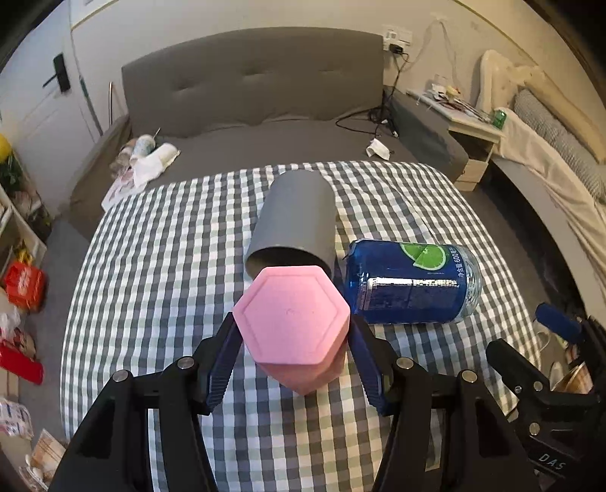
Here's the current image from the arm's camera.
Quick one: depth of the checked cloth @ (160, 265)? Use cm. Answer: It's about 23.0 cm away.
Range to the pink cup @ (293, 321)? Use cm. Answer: About 9.6 cm from the camera.
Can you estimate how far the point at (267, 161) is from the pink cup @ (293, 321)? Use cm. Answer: Estimated: 69.4 cm.
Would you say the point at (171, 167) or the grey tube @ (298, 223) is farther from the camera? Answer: The farther one is the point at (171, 167).
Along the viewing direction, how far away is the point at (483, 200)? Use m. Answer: 1.070 m or so.
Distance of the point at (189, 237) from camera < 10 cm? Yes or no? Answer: no
